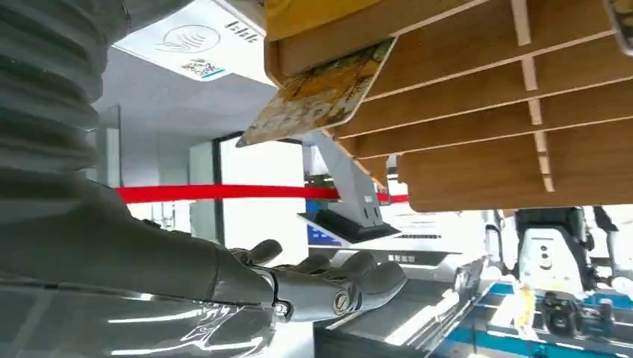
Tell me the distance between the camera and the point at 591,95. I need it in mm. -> 150
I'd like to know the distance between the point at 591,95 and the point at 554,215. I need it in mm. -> 2099
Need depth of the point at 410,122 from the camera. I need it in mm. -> 174
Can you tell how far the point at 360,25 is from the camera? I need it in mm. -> 136
